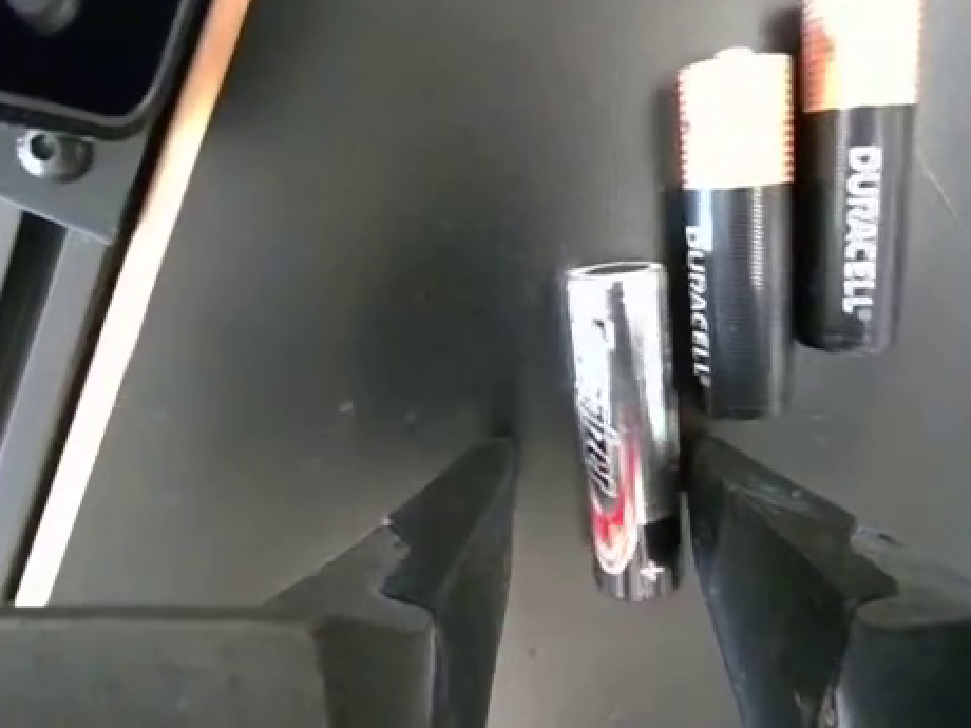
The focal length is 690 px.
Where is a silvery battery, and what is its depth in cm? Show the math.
Pixel: (617, 465)
Endpoints: (578, 435), (679, 427)
Size in the image = sqrt((679 - 578)^2 + (435 - 427)^2) = 101 px
True size: about 1.5 cm
Depth = focal length * true size / size in the image = 690 * 1.5 / 101 = 10.2 cm
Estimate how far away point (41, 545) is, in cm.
11.1
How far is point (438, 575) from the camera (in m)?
0.064
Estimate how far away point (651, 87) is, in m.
0.096
